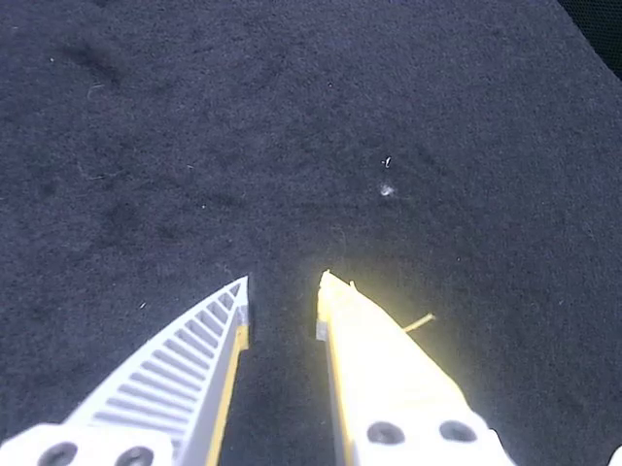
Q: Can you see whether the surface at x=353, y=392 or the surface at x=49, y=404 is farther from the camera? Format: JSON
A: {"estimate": "surface at x=49, y=404"}
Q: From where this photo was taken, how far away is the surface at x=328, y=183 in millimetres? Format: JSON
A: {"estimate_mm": 223}
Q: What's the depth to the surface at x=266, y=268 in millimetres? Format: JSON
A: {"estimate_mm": 194}
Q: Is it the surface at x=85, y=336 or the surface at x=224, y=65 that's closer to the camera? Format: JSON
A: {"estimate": "surface at x=85, y=336"}
